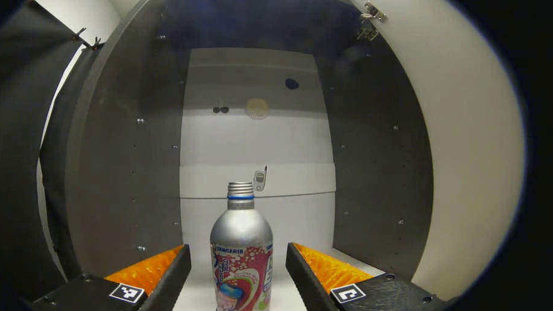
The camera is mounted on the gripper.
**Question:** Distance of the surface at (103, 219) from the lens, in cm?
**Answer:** 9.9 centimetres

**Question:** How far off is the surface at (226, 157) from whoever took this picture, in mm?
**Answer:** 377 millimetres

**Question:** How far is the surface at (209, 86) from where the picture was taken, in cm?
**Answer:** 40.1 centimetres

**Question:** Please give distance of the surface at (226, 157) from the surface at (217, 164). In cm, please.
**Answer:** 2.4 centimetres

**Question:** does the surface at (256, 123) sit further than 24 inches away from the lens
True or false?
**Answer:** false

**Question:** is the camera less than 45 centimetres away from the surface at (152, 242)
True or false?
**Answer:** true

